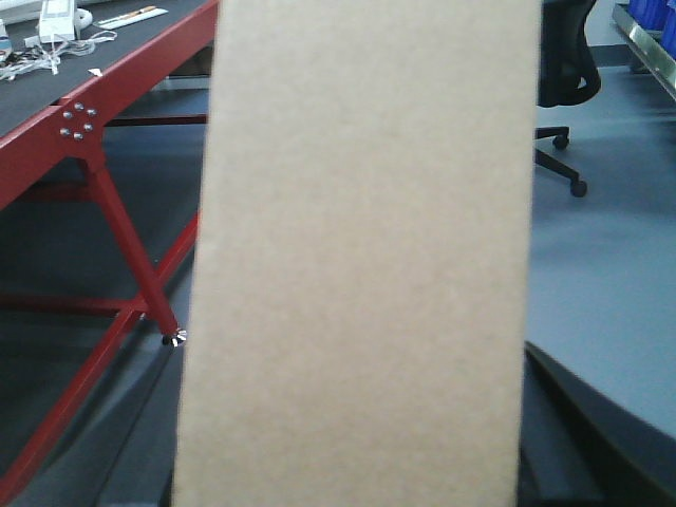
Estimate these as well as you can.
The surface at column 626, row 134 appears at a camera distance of 84.7 inches.
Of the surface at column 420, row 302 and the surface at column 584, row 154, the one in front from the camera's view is the surface at column 420, row 302.
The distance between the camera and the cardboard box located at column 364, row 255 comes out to 3.0 inches.
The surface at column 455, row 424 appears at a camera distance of 2.9 inches.
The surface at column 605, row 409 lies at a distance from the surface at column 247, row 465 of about 2.1 inches.
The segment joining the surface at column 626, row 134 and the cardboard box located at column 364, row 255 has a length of 95.3 inches.
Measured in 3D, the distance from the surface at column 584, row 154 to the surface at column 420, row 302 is 86.3 inches.
